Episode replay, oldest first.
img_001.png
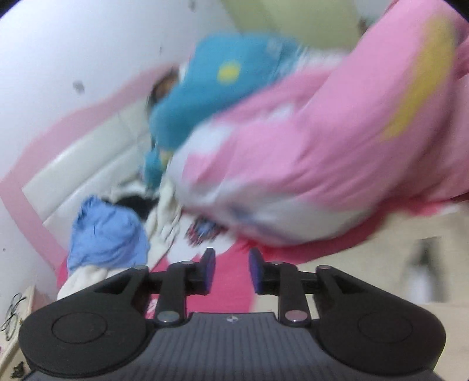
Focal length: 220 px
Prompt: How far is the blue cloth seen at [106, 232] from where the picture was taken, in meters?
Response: 0.455 m

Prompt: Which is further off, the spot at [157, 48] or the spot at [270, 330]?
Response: the spot at [157, 48]

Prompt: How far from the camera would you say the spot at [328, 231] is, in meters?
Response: 0.301 m

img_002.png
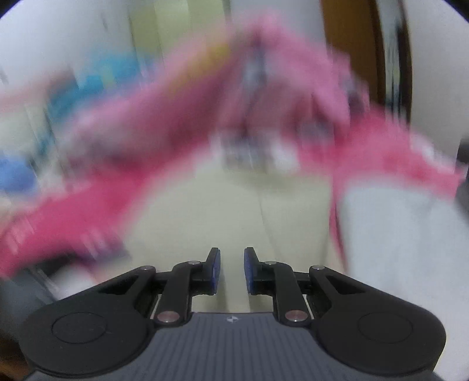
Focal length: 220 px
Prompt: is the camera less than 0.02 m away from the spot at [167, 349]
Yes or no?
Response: no

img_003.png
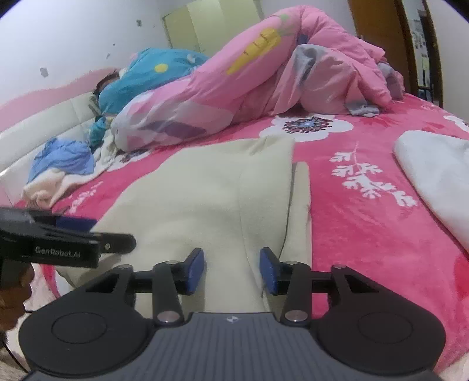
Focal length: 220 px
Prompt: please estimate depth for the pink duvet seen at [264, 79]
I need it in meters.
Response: 0.575 m

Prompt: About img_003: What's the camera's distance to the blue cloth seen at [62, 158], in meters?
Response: 0.522 m

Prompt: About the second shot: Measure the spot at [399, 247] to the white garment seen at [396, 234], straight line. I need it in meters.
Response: 0.019 m

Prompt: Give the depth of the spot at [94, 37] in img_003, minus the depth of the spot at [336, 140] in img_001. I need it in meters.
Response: 0.864 m

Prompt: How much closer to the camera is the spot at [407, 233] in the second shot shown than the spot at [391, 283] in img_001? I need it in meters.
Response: 0.041 m

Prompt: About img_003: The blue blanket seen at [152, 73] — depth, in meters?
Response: 0.735 m

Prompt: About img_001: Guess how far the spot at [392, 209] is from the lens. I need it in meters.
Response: 0.293 m

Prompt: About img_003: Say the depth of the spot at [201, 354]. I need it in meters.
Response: 0.042 m

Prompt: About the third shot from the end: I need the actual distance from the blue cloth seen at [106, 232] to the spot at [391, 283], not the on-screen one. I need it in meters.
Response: 0.563 m

